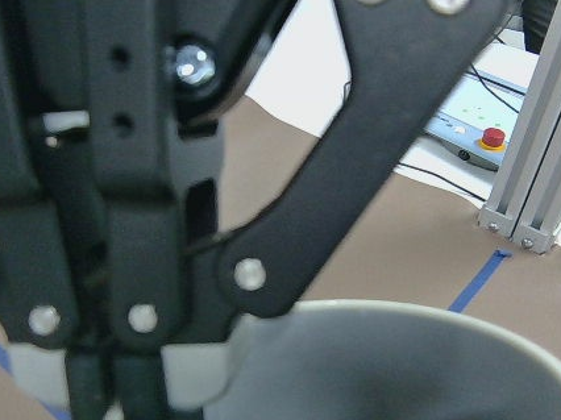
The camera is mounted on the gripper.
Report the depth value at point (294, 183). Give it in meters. 0.094 m.
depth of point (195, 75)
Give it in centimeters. 9.3 cm.
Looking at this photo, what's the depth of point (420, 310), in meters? 0.144 m.
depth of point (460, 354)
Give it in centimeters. 13.6 cm.
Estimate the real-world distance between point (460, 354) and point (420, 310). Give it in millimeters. 14 mm.
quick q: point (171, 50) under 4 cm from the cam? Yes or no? No.
